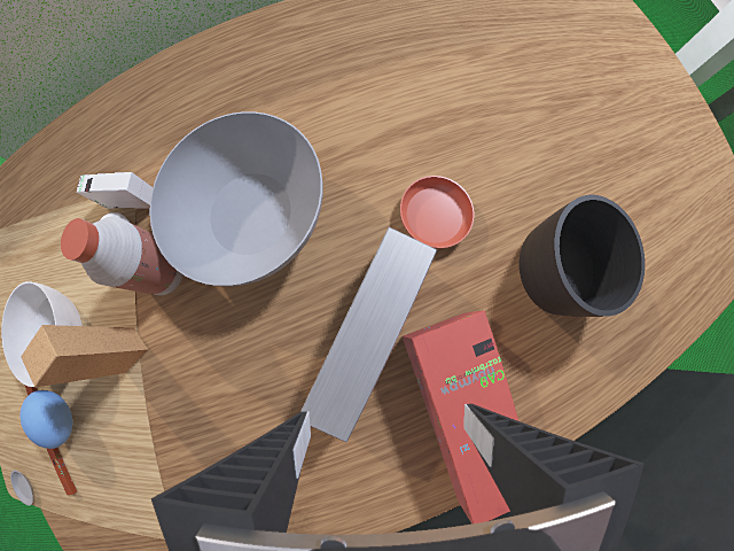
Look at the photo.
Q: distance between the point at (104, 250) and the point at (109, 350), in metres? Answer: 0.095 m
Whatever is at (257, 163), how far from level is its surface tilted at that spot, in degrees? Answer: 39 deg
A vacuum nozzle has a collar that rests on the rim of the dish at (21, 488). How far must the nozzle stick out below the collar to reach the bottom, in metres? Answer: 0.007 m
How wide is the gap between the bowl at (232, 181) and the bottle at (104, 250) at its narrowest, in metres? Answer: 0.004 m
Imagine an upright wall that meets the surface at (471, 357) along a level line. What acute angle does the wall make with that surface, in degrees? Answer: 90 deg
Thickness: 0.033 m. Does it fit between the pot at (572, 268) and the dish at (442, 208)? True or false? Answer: True
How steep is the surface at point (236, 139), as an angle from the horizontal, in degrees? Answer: 60 deg
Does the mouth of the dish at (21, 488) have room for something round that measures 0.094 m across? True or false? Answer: False
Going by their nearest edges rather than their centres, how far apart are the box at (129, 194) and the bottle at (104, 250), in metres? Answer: 0.038 m
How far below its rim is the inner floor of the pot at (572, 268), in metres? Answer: 0.075 m
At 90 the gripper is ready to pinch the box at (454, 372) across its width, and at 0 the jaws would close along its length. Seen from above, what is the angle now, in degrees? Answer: 73 deg
